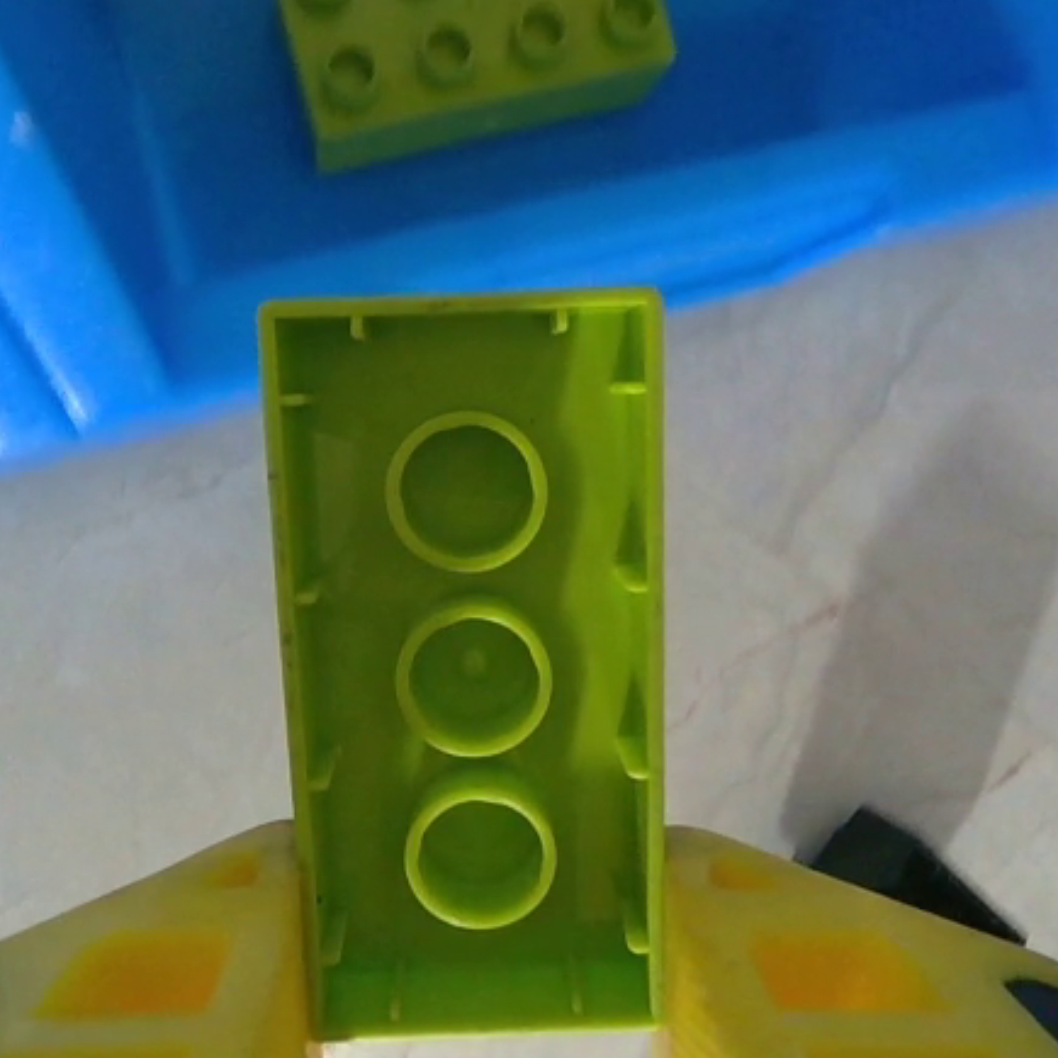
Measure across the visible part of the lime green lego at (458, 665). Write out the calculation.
Actual span: about 3.3 cm
Edges: (286, 671), (661, 659)
Span in pixels = sqrt((661 - 286)^2 + (671 - 659)^2) = 375 px
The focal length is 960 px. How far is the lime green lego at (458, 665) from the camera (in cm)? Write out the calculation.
Distance = focal length * actual span / span in pixels = 960 * 3.3 / 375 = 8.4 cm
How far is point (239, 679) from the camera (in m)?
0.17
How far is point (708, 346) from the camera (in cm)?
18.8
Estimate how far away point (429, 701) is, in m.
0.09
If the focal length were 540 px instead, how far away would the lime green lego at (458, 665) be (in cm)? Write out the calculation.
Distance = focal length * actual span / span in pixels = 540 * 3.3 / 375 = 4.8 cm
